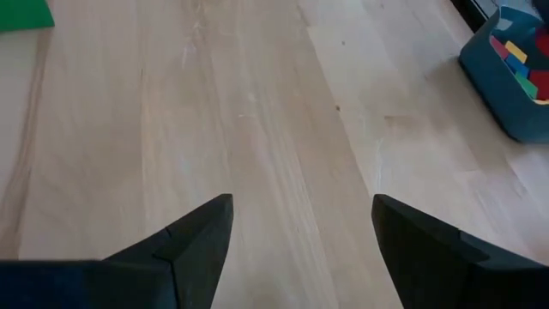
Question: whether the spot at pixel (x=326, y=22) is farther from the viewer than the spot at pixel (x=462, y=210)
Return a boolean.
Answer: true

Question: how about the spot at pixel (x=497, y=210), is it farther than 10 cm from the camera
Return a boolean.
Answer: true

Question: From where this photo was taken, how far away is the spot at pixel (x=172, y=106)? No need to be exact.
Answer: 17 cm

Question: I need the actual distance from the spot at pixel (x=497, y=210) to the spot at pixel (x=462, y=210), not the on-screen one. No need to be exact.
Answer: 4 cm

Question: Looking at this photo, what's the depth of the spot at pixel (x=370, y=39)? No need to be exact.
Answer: 29 cm

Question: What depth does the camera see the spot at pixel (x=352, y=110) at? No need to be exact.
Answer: 23 cm

